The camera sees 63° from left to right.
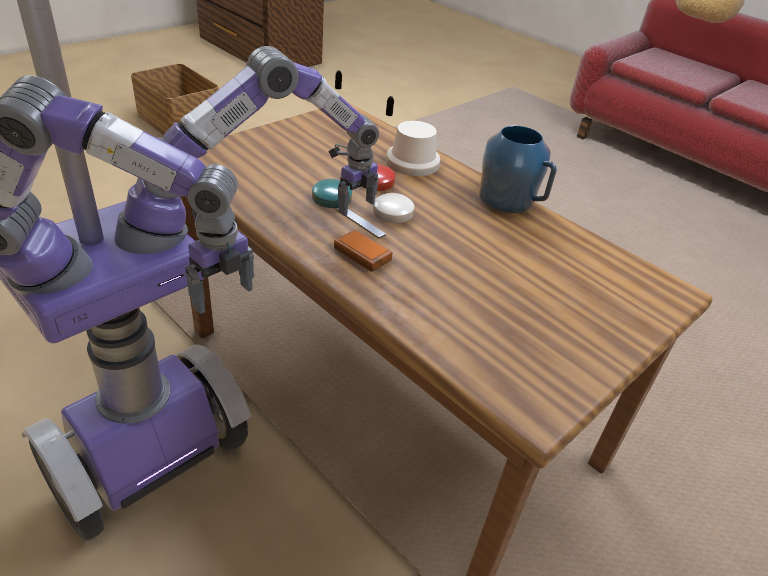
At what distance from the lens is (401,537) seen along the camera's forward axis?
6.192 feet

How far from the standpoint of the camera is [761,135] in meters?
3.440

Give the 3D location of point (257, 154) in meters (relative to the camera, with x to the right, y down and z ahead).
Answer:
(-0.412, -0.435, 2.059)

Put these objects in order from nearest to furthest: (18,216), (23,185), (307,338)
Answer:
(23,185)
(18,216)
(307,338)

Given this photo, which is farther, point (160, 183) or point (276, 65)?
point (276, 65)

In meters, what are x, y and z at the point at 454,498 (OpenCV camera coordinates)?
(0.224, 0.669, 2.006)

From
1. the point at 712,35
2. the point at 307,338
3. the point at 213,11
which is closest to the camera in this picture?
the point at 307,338

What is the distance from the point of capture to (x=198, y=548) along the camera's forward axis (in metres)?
1.824

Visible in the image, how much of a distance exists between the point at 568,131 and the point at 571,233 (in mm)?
2665

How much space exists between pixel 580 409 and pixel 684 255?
2.233m

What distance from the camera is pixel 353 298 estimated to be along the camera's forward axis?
1542 mm

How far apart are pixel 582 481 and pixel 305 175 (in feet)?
4.437

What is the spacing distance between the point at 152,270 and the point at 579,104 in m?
3.402

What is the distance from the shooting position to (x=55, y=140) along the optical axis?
38.78 inches

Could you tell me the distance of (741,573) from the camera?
189.6 cm

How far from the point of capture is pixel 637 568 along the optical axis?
1.879 m

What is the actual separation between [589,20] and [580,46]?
0.225 meters

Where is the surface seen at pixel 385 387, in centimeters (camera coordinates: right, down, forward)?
(0.6, 36.9, 234.2)

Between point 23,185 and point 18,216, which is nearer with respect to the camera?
point 23,185

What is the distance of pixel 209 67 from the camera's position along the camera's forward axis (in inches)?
181.82

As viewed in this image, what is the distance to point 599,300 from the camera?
5.327 feet

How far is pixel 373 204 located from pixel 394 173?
0.640 feet

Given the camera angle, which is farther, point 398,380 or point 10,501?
point 398,380
